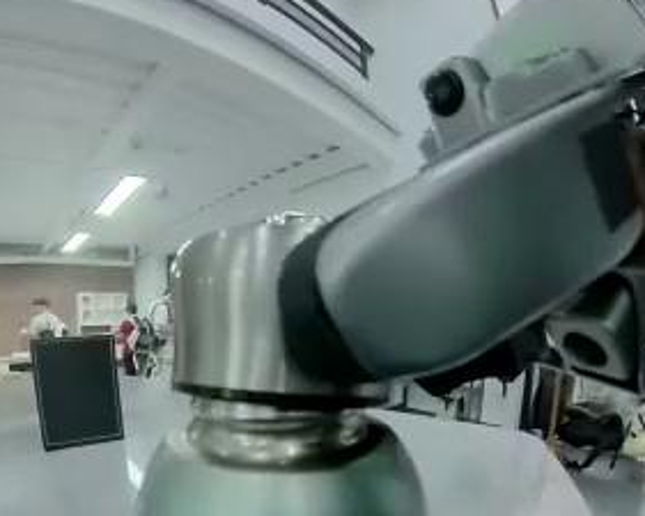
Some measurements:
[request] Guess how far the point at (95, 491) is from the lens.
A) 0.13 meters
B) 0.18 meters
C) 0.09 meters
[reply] B)
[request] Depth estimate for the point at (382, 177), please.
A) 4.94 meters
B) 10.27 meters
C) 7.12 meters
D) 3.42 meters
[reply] D)
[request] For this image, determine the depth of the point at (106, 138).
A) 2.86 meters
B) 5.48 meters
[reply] A)
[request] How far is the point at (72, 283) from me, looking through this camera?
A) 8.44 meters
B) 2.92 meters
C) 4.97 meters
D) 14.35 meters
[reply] C)
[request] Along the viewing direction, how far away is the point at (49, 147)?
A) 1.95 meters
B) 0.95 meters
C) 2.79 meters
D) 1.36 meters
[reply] C)
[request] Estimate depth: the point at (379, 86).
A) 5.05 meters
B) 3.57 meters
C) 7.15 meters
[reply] B)
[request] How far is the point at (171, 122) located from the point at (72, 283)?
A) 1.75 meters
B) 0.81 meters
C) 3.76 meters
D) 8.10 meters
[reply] C)
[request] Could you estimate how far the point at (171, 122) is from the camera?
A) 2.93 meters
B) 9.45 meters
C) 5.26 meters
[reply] A)
